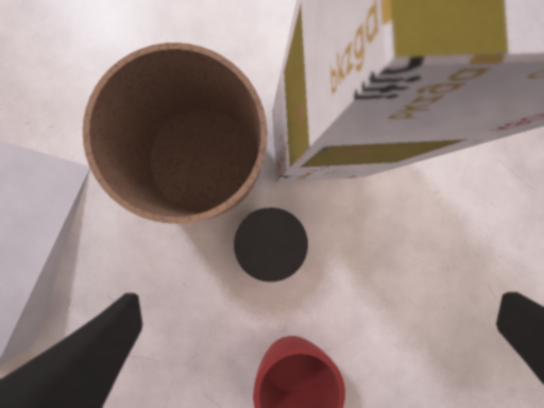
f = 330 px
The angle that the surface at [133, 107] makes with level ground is 89°.
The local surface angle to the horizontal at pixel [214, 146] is 0°.
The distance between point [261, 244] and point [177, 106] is 102 millimeters.
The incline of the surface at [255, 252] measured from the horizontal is 0°.
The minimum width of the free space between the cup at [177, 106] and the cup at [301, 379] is 86 millimeters.
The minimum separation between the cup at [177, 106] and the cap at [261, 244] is 9 millimeters.
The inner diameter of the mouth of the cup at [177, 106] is 72 millimeters.
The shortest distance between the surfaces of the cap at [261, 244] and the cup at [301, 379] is 37 millimeters.
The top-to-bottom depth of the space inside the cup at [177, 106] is 83 millimeters.
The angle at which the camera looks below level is 86°.
